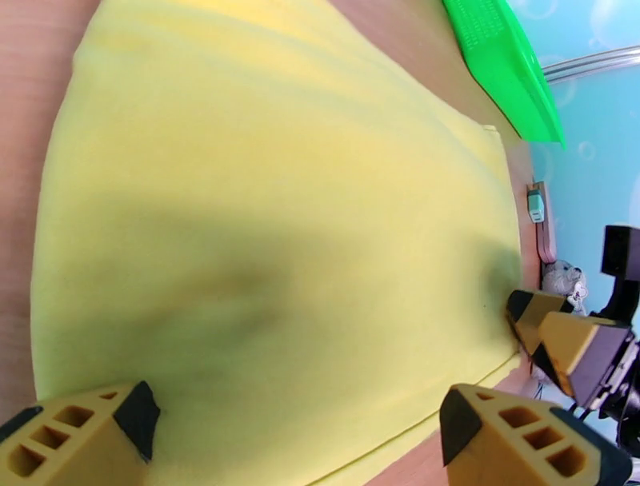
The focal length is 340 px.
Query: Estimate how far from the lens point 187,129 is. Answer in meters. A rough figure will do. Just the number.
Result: 0.11
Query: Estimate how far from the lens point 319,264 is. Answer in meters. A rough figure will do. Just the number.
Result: 0.14
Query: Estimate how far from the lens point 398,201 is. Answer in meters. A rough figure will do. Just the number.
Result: 0.18
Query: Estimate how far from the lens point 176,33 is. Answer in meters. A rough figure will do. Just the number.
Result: 0.12
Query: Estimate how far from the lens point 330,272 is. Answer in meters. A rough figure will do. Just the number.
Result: 0.14
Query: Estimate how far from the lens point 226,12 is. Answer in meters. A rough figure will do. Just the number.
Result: 0.13
